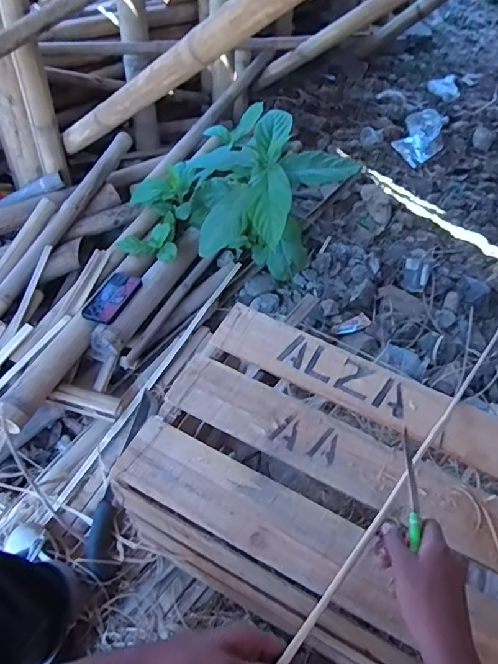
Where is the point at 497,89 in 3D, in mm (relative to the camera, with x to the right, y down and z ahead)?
(1237, -1212, 2365)

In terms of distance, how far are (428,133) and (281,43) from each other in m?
0.70

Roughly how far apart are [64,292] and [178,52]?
2.031 feet

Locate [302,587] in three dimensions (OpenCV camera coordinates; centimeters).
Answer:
(6.2, 29.7, 55.0)

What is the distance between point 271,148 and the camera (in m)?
1.21

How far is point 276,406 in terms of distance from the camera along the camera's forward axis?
2.242 feet

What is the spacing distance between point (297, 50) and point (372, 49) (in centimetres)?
92.7

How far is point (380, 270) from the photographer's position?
147.9 centimetres

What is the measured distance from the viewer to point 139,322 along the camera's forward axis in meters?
1.15

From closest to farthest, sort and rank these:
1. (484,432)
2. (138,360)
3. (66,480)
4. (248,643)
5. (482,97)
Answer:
1. (248,643)
2. (484,432)
3. (66,480)
4. (138,360)
5. (482,97)

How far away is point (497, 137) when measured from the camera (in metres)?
2.00

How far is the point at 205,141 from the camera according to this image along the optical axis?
1578 mm

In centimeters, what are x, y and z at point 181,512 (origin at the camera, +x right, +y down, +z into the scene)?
(-8.6, 22.9, 60.1)

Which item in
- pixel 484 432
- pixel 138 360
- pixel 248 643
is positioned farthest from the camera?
pixel 138 360

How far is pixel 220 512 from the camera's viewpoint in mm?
599

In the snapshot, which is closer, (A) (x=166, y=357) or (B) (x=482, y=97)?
(A) (x=166, y=357)

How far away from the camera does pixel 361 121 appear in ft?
6.61

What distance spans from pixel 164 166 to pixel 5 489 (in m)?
1.06

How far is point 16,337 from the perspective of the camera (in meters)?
1.07

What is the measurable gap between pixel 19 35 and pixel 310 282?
37.79 inches

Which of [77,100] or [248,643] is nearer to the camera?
[248,643]

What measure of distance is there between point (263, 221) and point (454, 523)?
2.599 ft

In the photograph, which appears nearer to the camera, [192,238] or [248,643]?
[248,643]
